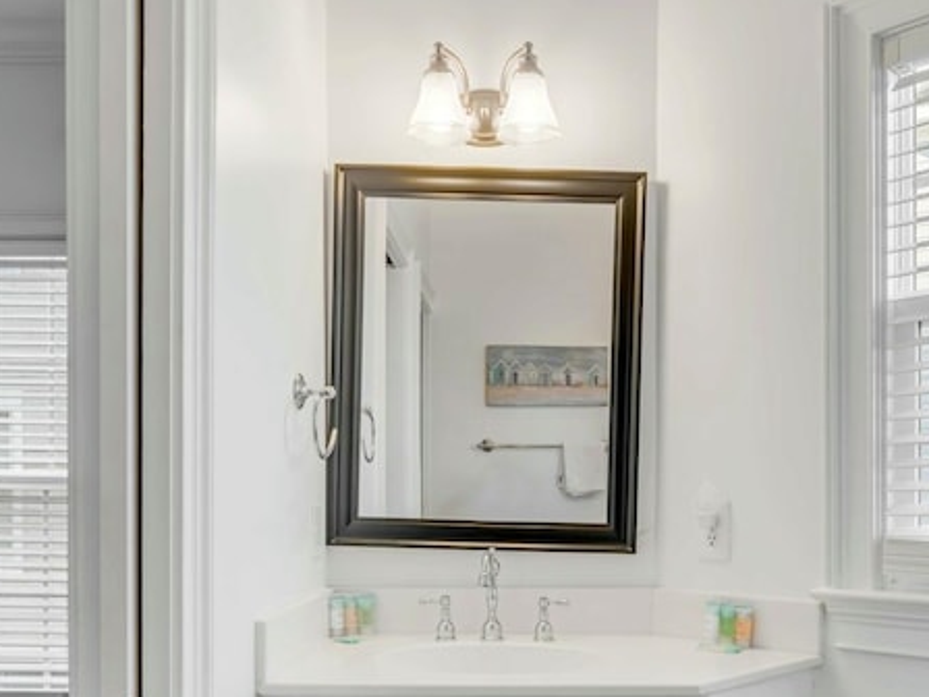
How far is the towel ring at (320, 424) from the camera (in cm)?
218.8
